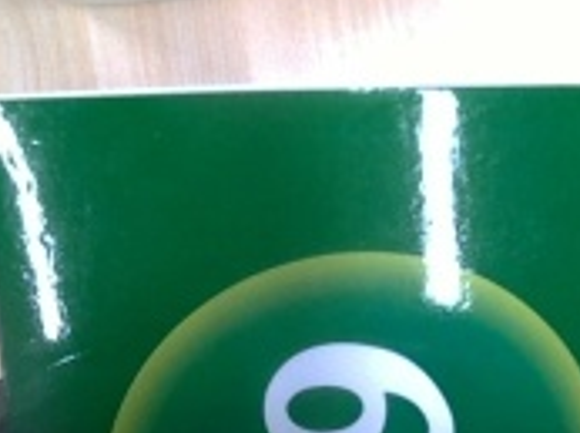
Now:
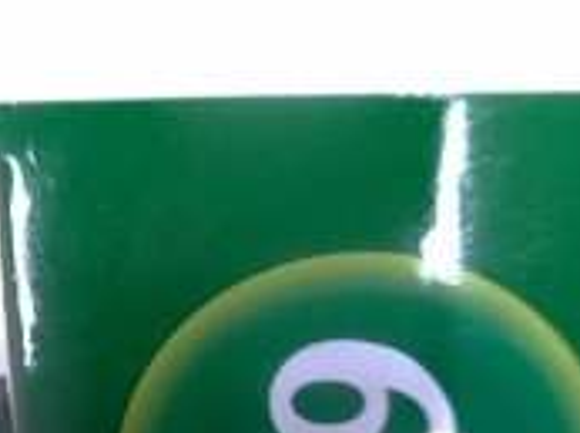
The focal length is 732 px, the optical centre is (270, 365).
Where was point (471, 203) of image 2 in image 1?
moved
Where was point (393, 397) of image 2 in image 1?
moved
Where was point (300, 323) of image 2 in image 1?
moved
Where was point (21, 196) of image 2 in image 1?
moved
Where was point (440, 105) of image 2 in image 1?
moved
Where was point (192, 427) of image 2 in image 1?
moved
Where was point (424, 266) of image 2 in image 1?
moved
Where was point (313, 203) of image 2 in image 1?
moved
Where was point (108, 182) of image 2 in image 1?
moved
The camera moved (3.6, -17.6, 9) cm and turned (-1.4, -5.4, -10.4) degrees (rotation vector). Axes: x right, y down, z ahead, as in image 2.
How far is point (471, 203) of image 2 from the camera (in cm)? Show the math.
Match in image 1: it moved, so can't triangulate
Estimated depth ≈ 6.7 cm
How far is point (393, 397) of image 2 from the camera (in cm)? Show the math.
Match in image 1: it moved, so can't triangulate
Estimated depth ≈ 7.2 cm
